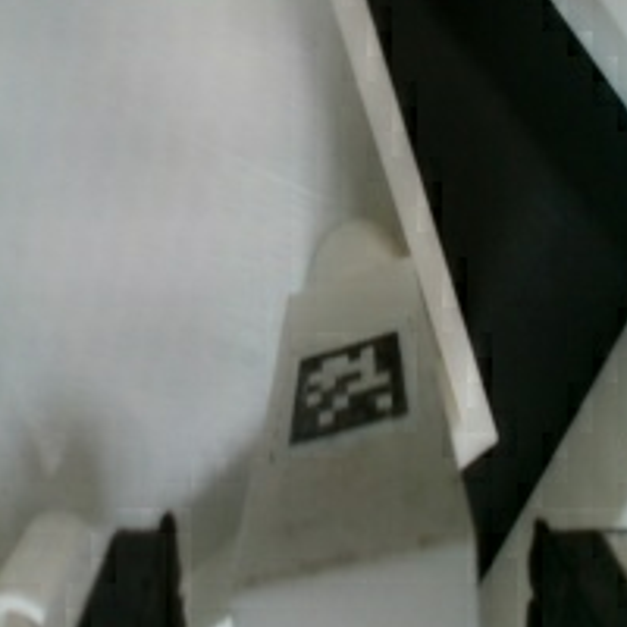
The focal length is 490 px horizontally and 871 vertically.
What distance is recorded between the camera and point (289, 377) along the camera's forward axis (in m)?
0.098

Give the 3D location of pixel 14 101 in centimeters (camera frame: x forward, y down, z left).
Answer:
(14.3, -3.4, 8.5)

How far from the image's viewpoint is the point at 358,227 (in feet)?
0.468

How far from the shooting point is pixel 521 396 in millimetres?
152

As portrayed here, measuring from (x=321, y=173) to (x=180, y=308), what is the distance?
0.049 m

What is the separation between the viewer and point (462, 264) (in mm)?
144

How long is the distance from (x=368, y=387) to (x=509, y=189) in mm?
73

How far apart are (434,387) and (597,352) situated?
9.0cm

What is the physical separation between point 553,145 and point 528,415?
47 mm

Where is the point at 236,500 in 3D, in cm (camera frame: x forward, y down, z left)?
(16.4, 3.5, 2.5)

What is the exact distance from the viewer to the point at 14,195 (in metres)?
0.149

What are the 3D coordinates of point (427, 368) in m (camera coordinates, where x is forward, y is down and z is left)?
(0.087, 0.005, -0.020)

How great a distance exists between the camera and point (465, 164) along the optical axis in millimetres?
138

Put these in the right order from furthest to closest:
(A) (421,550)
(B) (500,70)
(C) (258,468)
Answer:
(B) (500,70) → (C) (258,468) → (A) (421,550)

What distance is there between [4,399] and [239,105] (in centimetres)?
9.6

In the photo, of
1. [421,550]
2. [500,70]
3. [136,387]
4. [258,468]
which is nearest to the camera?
[421,550]

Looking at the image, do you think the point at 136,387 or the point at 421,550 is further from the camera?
the point at 136,387

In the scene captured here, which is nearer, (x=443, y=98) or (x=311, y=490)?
(x=311, y=490)

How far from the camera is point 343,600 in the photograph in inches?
2.46

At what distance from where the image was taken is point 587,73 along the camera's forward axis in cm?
13.0

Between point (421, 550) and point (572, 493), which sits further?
point (572, 493)

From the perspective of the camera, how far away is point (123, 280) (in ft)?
0.496

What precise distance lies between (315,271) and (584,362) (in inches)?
3.22
